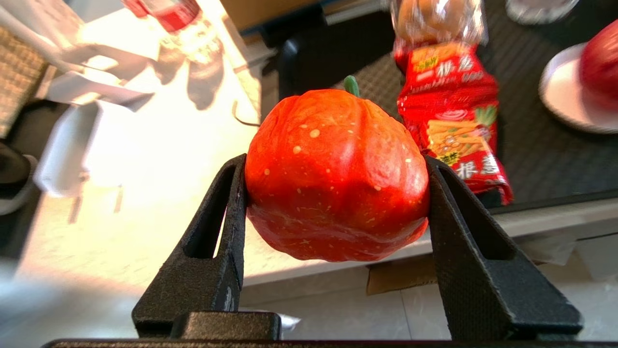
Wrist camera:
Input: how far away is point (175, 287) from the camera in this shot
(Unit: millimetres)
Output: 69 mm
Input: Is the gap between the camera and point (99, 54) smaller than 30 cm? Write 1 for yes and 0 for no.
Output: 0
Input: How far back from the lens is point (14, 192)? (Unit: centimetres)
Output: 48.0 cm
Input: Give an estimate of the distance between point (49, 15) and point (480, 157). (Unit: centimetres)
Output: 66.7 cm
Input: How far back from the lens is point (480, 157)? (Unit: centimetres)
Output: 25.9 cm
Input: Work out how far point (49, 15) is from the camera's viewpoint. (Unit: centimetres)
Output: 50.8 cm
